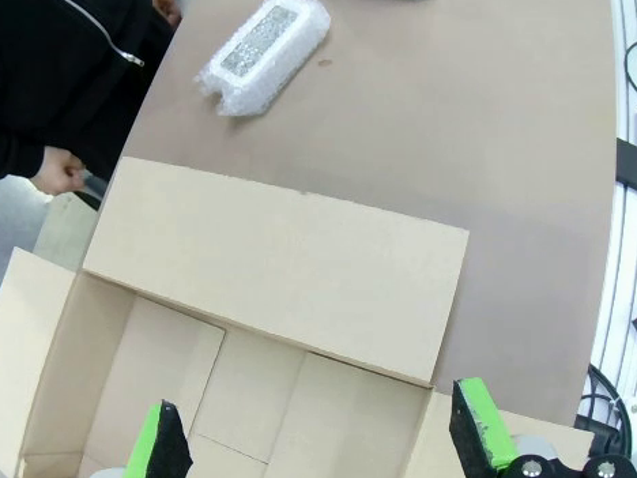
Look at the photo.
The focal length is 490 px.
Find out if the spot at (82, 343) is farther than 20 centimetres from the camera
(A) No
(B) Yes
B

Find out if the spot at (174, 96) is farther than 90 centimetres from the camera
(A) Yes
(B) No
B

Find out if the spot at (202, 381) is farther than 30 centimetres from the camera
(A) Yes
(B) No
A

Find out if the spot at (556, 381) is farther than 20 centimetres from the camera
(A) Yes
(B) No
A

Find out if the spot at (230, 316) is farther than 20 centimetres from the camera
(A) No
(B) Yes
B

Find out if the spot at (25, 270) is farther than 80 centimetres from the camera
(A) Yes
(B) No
B

